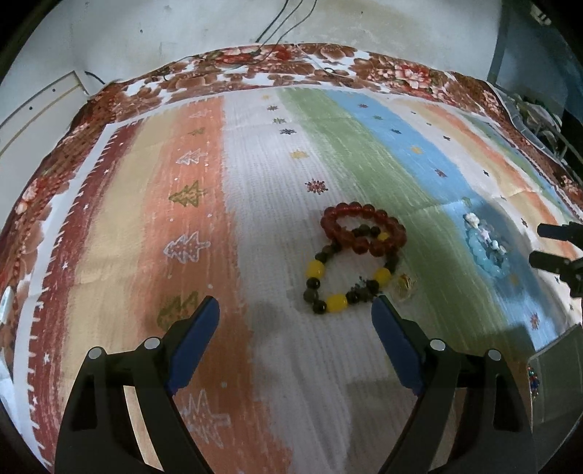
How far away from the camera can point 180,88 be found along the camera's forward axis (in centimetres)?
45.5

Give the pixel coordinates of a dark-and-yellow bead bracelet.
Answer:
(342, 280)

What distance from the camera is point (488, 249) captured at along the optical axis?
0.607 ft

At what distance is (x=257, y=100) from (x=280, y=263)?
1.200 ft

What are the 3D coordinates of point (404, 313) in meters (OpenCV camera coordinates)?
(0.080, 0.054, 0.145)

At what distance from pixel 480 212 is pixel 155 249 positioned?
0.38m

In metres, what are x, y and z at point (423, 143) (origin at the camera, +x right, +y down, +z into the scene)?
(0.220, -0.166, 0.313)

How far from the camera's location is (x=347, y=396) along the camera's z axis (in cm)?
11.0

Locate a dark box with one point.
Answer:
(557, 379)

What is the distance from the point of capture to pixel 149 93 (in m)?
0.45

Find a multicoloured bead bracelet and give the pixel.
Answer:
[533, 379]

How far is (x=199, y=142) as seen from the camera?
10.87 inches

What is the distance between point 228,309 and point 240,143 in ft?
0.72

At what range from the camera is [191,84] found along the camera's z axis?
1.530 ft

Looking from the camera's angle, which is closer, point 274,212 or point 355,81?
point 274,212

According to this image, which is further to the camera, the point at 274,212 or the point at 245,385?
the point at 274,212

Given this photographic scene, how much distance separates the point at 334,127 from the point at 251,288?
28.0 cm

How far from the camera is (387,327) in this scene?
9.0 centimetres

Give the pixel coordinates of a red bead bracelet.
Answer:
(364, 233)

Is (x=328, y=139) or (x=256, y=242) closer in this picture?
(x=256, y=242)

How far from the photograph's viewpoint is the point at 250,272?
165 mm
